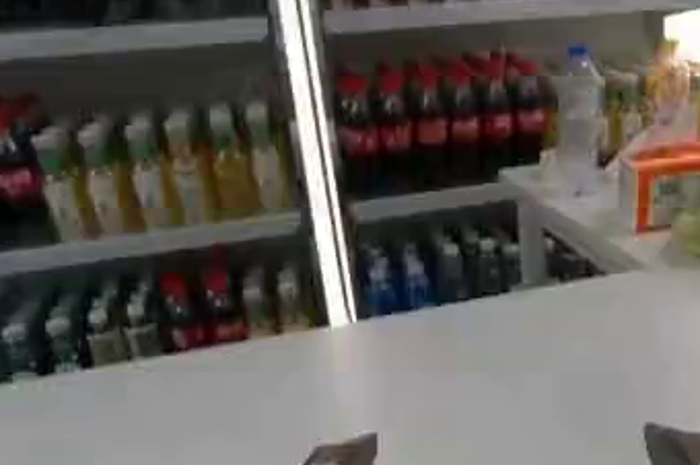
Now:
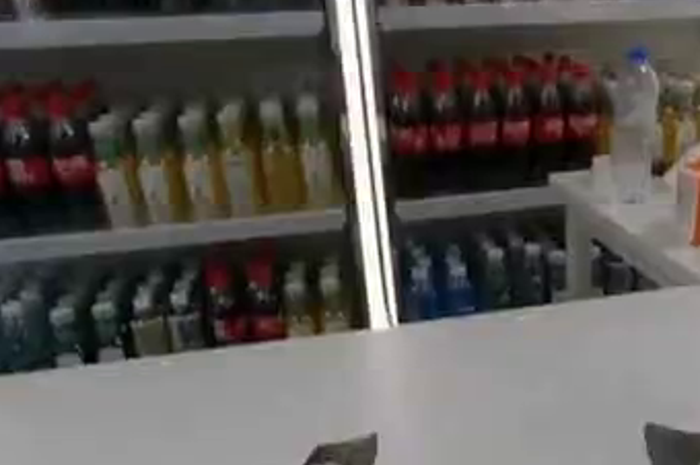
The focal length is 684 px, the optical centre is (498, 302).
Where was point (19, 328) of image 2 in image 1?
out of view
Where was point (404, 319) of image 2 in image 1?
[364, 316]
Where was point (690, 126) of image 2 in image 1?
[636, 117]
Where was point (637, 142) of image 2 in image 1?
[582, 136]
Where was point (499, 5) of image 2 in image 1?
[443, 5]
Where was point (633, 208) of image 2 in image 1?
[580, 200]
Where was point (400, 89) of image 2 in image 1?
[349, 91]
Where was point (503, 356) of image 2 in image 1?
[454, 346]
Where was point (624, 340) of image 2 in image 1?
[570, 325]
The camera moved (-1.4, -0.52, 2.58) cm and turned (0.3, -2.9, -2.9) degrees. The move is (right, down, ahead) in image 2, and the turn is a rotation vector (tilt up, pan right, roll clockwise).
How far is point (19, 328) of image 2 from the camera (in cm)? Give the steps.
Same point in image 1: out of view, so can't triangulate
Estimated depth ~ 125.4 cm
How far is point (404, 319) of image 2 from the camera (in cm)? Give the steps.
Same point in image 1: (364, 316)
Lens distortion: small
Corrected for the turn = (364, 316) rotated by (-0.3, 2.9, 2.9) degrees = (399, 314)
Shift in x = 399 - 404 = -5 px, too small to triangulate
Estimated depth ~ 139.7 cm
